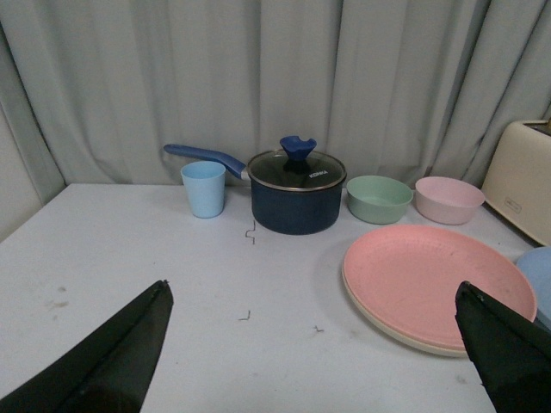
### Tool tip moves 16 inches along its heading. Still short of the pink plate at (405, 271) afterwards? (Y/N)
N

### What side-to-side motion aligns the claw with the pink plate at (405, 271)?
175 millimeters right

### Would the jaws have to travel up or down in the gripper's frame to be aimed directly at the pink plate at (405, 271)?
down

